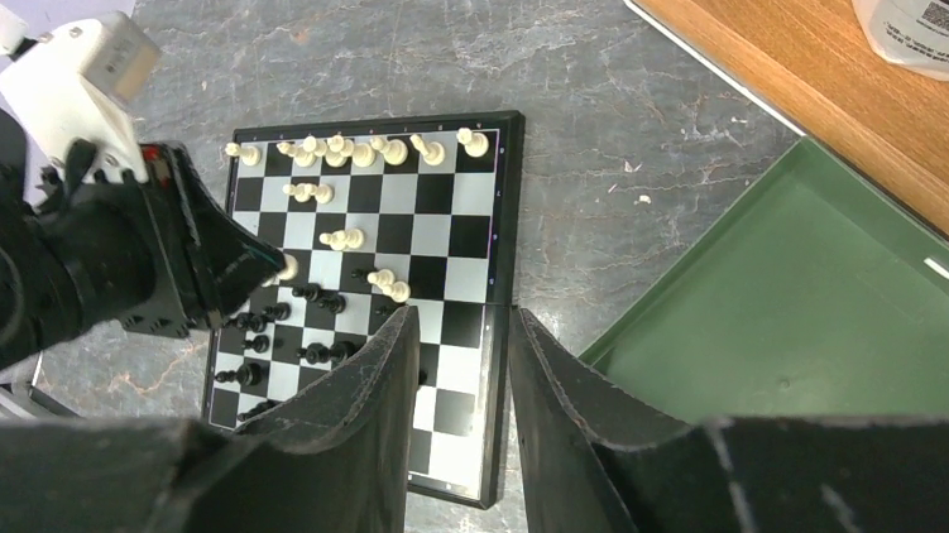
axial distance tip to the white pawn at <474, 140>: 9.0 inches
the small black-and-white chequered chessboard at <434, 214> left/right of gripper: Left
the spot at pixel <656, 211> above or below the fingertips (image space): Above
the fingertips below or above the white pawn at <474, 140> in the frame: Below
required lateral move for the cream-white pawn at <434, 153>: Left
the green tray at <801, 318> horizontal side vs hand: Right
